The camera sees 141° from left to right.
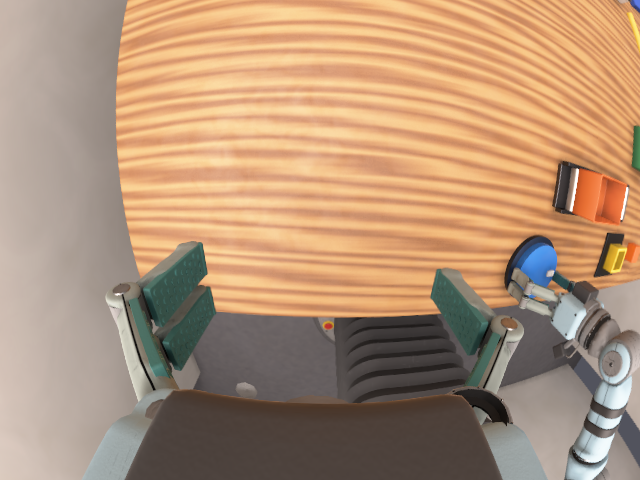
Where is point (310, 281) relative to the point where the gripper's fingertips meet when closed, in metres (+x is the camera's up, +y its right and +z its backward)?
(-0.040, -0.015, -0.257)

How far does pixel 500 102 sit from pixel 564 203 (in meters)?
0.228

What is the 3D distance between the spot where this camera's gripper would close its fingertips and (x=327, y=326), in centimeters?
94.9

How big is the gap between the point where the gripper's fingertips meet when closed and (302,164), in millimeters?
231

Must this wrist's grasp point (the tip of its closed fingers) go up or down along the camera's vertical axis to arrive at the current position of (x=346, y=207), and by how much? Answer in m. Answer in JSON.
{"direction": "up", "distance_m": 0.066}

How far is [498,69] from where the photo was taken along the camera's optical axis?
0.862 ft

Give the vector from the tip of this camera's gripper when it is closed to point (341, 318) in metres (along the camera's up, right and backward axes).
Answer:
(-0.219, 0.066, -0.643)

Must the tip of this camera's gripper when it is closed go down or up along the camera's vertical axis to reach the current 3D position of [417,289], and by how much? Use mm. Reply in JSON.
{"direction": "down", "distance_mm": 57}

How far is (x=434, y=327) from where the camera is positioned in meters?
0.615

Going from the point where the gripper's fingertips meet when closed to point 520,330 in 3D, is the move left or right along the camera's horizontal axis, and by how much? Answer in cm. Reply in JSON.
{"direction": "right", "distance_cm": 7.6}

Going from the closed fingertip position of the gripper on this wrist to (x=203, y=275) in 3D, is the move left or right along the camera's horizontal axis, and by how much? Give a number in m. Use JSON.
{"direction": "left", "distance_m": 0.061}

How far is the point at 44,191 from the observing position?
0.456 m

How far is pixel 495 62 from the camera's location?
0.850ft

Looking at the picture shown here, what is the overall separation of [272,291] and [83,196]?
0.826 metres

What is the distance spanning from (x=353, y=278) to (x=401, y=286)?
0.260ft

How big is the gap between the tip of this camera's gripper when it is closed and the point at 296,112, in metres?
0.253

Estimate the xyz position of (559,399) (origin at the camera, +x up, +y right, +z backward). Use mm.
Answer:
(-1423, 2137, -1286)

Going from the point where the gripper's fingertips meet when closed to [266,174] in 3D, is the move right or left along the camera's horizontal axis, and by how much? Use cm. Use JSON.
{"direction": "left", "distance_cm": 7.1}

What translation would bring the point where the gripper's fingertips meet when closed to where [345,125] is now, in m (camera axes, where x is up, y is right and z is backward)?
(0.168, 0.032, -0.177)

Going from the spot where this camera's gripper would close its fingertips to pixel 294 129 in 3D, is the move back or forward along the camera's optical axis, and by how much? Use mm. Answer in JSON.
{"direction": "forward", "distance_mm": 179}
